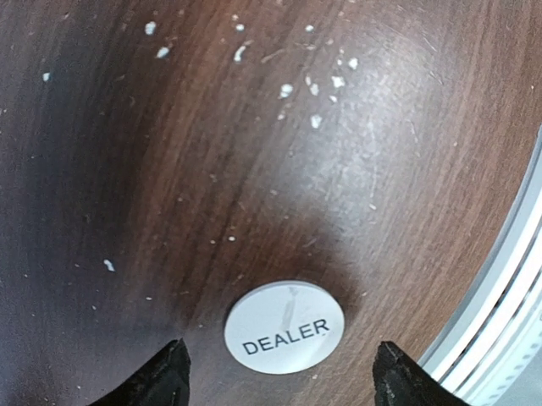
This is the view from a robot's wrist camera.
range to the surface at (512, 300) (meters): 0.127
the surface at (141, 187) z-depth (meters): 0.085
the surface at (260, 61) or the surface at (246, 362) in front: surface at (260, 61)
